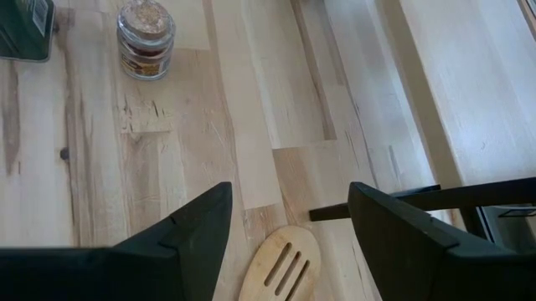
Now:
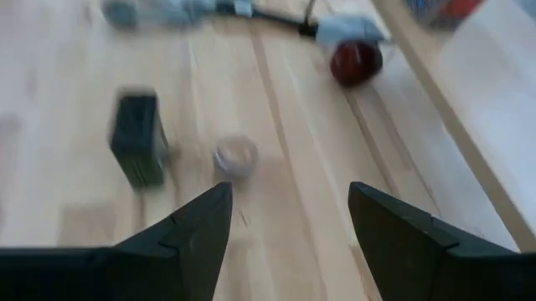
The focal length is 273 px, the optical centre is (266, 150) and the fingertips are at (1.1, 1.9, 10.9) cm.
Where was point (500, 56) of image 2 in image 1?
out of view
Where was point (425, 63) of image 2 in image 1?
out of view
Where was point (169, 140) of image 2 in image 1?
[56, 2]
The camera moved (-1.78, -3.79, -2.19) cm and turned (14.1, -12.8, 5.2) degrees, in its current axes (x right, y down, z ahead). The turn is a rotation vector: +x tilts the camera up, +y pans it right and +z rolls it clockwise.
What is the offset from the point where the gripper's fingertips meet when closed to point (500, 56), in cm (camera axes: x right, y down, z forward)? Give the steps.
Match in image 1: out of view, so can't triangulate
Depth ≈ 24.5 cm
Right of the camera ≈ 21.3 cm
Down from the camera ≈ -8.6 cm
From the fingertips = (right, down, depth) - fingertips = (21.3, -8.6, 24.5) - (1.1, 1.9, 10.9) = (20.2, -10.5, 13.6) cm
Between the fingers? no
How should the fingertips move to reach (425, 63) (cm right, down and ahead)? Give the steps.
Match in image 1: out of view, so can't triangulate
Depth ≈ 21.4 cm
Right of the camera ≈ 12.6 cm
Down from the camera ≈ -6.9 cm
From the fingertips = (right, down, depth) - fingertips = (12.6, -6.9, 21.4) - (1.1, 1.9, 10.9) = (11.5, -8.8, 10.5) cm
Between the fingers? no
